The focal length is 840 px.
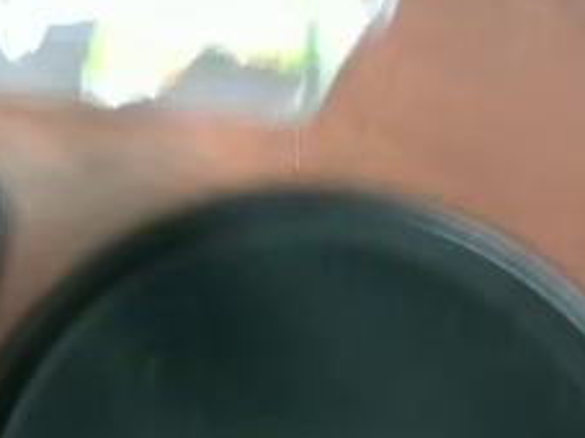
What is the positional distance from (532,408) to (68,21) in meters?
0.299

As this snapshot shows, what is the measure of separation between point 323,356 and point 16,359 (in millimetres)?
147

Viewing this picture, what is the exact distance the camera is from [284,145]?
0.479m

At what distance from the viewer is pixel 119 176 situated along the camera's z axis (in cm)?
43.9

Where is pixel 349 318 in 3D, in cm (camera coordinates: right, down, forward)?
(2.8, 5.1, 43.0)

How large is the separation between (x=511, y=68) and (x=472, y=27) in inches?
1.53

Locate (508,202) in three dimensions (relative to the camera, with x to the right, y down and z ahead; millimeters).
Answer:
(127, -10, 503)

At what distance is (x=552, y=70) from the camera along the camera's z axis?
1.875 feet

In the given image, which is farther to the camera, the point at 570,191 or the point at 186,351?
the point at 570,191

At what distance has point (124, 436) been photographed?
0.367 metres

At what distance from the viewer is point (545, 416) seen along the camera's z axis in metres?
0.433

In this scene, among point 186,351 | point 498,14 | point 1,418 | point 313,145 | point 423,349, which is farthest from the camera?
point 498,14

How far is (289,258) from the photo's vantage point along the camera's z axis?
17.26 inches

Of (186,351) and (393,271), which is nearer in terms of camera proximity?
(186,351)

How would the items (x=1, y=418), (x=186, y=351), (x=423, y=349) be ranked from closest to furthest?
1. (x=1, y=418)
2. (x=186, y=351)
3. (x=423, y=349)

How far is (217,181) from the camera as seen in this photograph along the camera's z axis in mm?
454

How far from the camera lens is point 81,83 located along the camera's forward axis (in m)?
0.434

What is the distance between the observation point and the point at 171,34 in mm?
400

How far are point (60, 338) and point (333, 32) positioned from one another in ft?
0.643

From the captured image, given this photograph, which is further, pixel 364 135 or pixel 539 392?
pixel 364 135

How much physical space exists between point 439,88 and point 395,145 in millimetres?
60

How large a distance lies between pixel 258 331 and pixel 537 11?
1.084ft

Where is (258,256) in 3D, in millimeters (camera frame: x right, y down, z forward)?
(-18, 19, 434)
